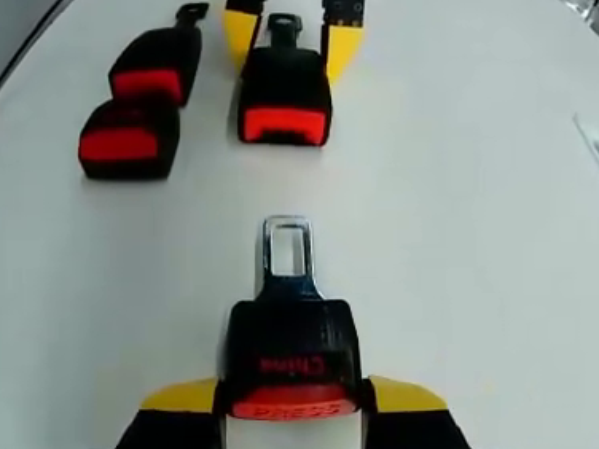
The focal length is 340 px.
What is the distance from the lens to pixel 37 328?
0.400ft

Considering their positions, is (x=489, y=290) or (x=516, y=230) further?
(x=516, y=230)

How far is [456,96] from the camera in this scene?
0.25 metres

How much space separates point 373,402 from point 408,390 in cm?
1.2

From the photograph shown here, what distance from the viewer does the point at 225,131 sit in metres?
0.19

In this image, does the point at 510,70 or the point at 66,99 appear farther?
the point at 510,70

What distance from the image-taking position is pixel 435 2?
344 millimetres

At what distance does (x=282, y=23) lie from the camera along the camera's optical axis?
0.794ft

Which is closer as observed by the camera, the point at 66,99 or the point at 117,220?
the point at 117,220

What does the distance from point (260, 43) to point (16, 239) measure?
0.720ft

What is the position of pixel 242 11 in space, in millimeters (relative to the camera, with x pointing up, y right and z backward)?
(129, -32, -174)

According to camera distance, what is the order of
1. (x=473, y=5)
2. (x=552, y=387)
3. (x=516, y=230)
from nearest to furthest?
(x=552, y=387) < (x=516, y=230) < (x=473, y=5)

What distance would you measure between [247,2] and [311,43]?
0.09m

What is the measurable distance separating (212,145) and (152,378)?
12.8 cm

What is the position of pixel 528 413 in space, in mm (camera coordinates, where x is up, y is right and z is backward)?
(-101, 129, -133)

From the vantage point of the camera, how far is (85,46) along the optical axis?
0.763 ft

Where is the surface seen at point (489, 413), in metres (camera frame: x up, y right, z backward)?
(-0.094, 0.099, -0.133)

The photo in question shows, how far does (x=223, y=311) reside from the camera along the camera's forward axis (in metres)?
0.14

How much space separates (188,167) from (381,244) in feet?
0.36

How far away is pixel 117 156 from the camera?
0.15 metres

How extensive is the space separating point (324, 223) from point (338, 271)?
1.03 inches

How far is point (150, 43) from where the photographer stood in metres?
0.18

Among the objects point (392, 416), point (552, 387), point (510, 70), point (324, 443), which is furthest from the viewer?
point (510, 70)
